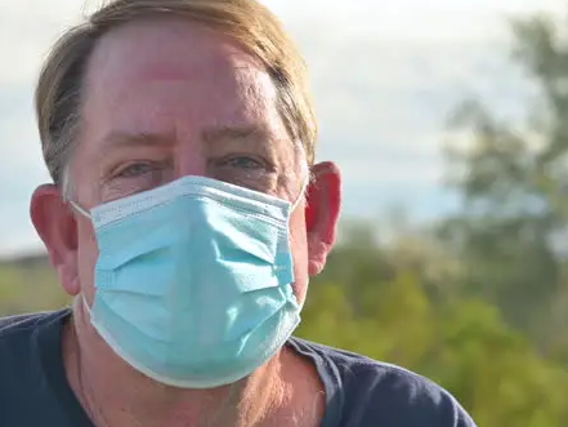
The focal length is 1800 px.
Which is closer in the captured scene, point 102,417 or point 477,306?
point 102,417

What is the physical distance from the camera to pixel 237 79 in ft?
7.10

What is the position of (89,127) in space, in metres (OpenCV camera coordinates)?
(-0.24, -0.11, 2.23)

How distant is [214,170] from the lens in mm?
2208

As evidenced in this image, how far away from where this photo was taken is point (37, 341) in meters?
2.29

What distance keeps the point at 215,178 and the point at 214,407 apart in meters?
0.29

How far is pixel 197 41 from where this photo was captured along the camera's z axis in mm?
2176

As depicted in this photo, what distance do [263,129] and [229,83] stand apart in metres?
0.08

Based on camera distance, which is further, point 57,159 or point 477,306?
point 477,306

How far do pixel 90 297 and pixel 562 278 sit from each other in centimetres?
856

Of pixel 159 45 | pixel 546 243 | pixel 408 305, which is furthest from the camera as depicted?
pixel 546 243

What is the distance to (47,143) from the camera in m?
2.33

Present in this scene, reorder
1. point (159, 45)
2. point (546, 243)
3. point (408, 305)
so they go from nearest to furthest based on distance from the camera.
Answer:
point (159, 45) < point (408, 305) < point (546, 243)

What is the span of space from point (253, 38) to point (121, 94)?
17cm

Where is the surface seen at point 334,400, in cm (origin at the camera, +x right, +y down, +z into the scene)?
(7, 24, 233)

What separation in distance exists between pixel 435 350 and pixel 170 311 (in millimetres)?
6478

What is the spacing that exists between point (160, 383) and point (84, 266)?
0.59 ft

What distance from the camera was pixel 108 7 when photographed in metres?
2.26

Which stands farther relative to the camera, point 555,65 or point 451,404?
point 555,65

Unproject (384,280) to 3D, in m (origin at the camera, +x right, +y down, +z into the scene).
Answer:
(0.52, 0.35, 9.32)

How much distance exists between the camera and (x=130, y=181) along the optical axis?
2214 mm

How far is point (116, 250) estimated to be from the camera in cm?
223

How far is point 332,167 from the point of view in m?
2.35
